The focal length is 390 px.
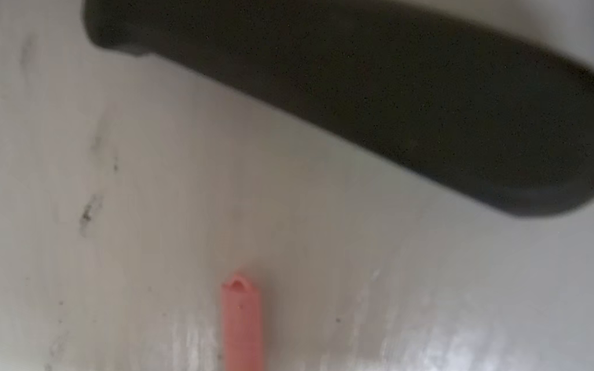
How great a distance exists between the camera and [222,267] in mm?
79

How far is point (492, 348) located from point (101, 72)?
0.092 meters

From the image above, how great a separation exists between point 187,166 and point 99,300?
0.122ft

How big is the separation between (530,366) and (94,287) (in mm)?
94

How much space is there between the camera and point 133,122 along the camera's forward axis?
0.074 m

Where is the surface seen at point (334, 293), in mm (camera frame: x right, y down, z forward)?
(7, 21, 79)

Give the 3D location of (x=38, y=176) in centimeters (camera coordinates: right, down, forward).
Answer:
(-5.5, -0.2, 7.7)

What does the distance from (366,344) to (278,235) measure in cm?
2.9

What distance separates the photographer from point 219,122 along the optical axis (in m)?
0.074

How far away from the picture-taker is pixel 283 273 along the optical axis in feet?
0.260

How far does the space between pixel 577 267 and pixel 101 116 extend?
93 millimetres

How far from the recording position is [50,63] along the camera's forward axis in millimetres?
73

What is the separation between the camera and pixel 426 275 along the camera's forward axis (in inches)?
3.06

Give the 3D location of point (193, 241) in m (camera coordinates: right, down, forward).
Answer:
(-0.022, 0.011, 0.079)

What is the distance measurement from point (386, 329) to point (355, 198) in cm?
2.7

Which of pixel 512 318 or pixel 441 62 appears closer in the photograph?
pixel 441 62

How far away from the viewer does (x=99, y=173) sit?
0.077 meters

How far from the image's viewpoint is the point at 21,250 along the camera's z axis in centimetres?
8.1

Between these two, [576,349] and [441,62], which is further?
[576,349]

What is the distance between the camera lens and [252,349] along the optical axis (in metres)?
0.081
